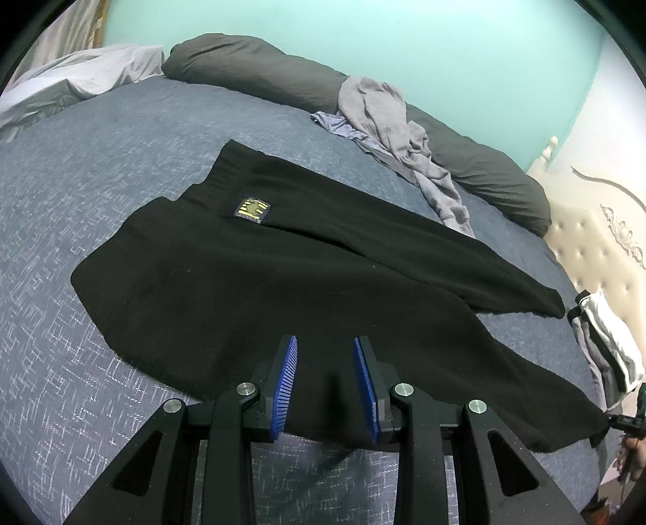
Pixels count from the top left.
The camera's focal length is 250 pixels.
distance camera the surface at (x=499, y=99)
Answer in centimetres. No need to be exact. ~78 centimeters
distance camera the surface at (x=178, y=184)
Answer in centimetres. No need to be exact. ~24 centimeters
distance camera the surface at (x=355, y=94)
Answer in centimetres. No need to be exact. ~64 centimeters
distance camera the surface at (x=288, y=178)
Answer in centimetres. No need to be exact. ~29 centimeters
